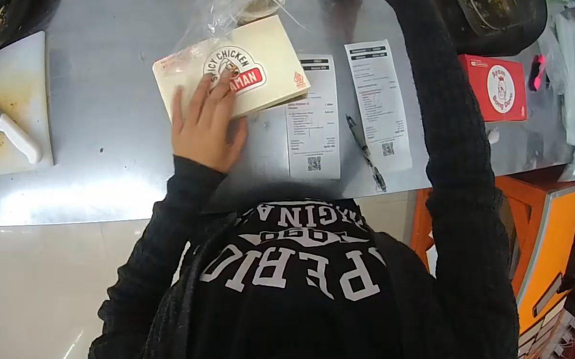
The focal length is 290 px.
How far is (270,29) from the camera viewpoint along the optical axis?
0.340m

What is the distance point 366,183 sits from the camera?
0.468 metres

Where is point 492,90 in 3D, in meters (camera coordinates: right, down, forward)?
(0.362, -0.149, 0.398)

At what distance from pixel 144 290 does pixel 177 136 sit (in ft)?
0.618

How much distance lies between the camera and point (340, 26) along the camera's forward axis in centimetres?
47.2

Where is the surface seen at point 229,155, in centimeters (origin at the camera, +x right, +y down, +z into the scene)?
(-6.9, -2.9, 34.8)

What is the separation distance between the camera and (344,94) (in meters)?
0.433

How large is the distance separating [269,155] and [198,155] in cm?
13.6

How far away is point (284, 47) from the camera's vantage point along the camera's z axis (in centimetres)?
34.5

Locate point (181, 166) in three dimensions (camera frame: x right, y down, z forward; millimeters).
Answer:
(-131, -17, 346)

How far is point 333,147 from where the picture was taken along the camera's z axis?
44.6 centimetres

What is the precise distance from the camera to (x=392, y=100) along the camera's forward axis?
440 mm

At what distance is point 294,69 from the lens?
35.0cm

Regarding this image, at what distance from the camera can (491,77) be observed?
39.5cm
